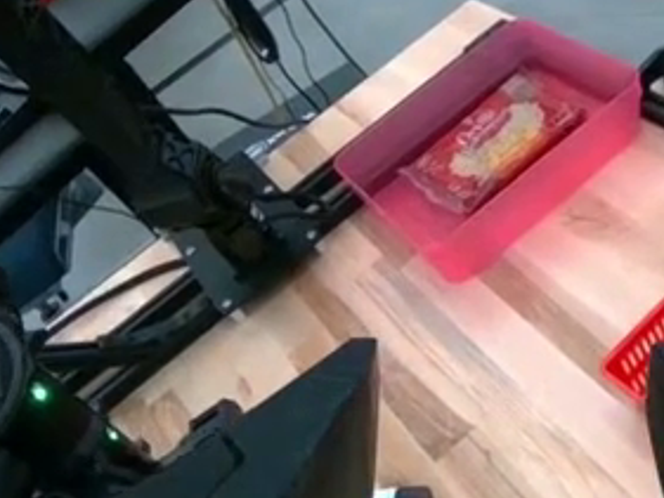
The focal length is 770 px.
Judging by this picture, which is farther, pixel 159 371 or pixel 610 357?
pixel 159 371

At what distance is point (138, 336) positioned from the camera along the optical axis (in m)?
0.779

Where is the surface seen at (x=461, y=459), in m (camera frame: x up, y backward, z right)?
(-0.160, -0.577, 0.100)

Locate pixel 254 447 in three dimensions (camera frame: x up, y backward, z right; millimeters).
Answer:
(-19, -74, -7)

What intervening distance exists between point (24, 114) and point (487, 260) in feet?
2.413

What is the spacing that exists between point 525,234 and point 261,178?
13.09 inches

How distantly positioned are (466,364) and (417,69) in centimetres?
42.7

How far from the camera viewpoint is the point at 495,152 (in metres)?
0.747

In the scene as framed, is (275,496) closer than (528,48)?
Yes

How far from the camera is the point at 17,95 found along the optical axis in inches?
44.54

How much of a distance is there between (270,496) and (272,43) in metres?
1.804

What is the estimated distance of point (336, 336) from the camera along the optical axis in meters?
0.716

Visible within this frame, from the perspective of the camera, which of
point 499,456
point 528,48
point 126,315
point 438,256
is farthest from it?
point 126,315

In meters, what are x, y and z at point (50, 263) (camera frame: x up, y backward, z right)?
(-0.030, -1.739, -0.590)

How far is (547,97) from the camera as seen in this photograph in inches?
30.22

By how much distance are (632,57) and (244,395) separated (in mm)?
1744

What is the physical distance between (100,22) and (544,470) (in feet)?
2.731

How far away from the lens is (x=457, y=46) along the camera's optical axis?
0.915 metres

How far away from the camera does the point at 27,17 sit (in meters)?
0.561

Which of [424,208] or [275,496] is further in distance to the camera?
[424,208]

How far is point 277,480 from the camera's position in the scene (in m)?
0.067

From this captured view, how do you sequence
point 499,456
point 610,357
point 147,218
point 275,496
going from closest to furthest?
point 275,496 < point 610,357 < point 499,456 < point 147,218

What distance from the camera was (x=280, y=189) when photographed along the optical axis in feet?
2.836
